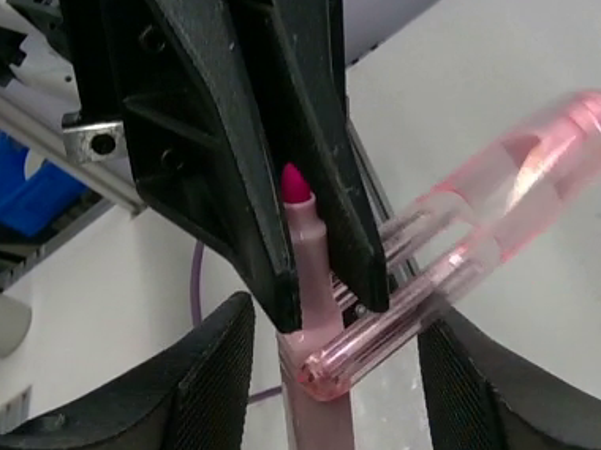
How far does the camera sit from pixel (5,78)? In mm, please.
About 491 mm.
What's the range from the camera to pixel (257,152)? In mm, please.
About 108 mm.
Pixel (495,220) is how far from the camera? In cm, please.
About 12 cm.
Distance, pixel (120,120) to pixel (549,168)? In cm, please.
About 10 cm.
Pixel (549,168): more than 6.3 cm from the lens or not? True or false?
True.
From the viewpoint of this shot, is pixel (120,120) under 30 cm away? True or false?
True.
